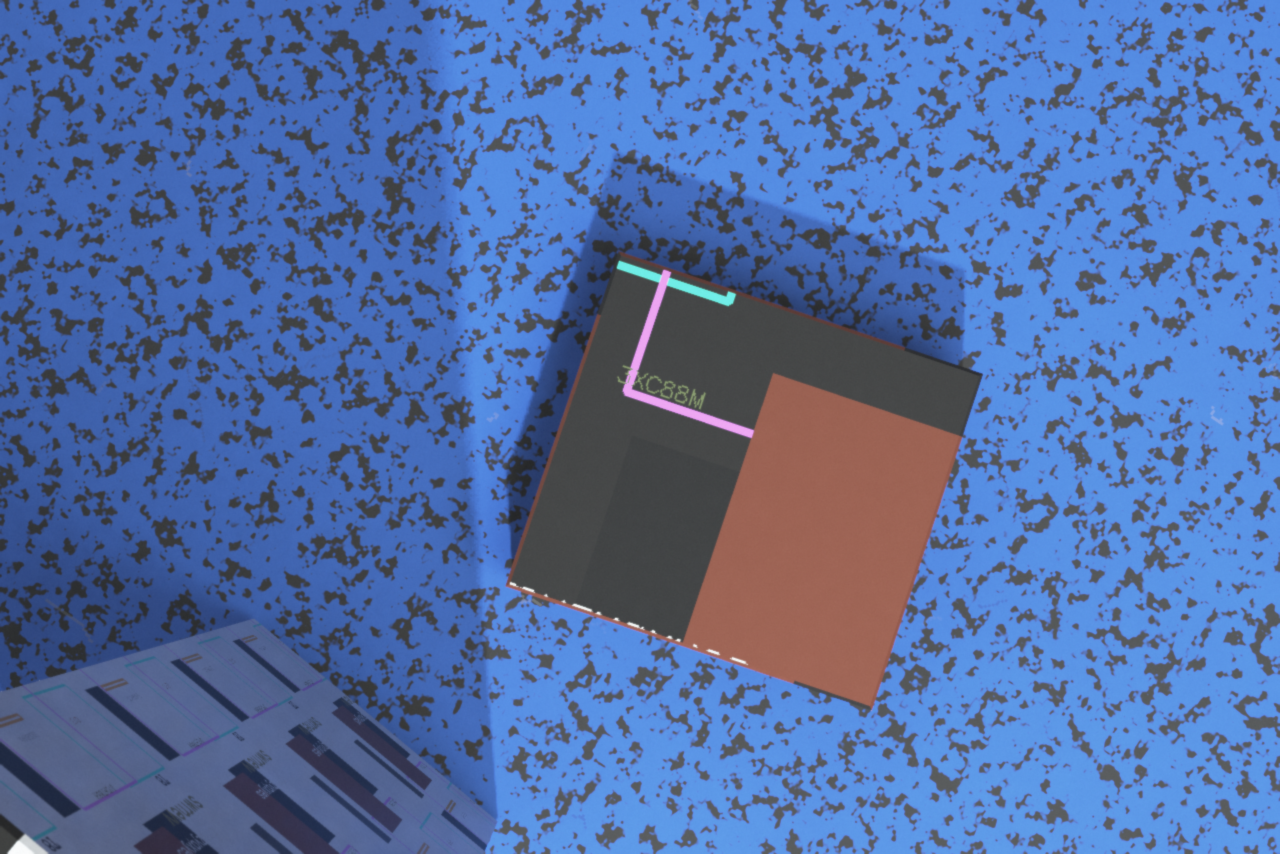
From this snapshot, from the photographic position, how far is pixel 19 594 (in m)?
0.446

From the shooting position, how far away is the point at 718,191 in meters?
0.450

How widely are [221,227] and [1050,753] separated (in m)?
0.217

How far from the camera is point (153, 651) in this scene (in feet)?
1.147

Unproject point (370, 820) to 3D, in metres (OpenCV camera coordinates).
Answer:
(-0.048, 0.069, 0.356)

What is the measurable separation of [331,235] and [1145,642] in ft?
0.660

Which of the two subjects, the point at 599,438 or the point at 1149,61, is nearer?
the point at 599,438

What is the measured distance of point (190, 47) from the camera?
0.451 meters

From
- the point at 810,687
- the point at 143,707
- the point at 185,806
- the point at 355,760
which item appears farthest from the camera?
the point at 810,687

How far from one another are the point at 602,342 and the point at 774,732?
96 mm

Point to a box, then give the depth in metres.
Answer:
[744, 480], 0.419 metres

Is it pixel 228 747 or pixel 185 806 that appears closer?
pixel 185 806

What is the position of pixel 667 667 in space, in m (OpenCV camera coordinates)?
(0.006, 0.053, 0.445)

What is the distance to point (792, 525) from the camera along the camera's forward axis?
0.419 meters

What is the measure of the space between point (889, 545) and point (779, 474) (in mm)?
27

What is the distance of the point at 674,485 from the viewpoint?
0.419 m

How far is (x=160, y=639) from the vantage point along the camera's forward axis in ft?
1.461

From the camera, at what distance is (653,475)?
41.9 centimetres
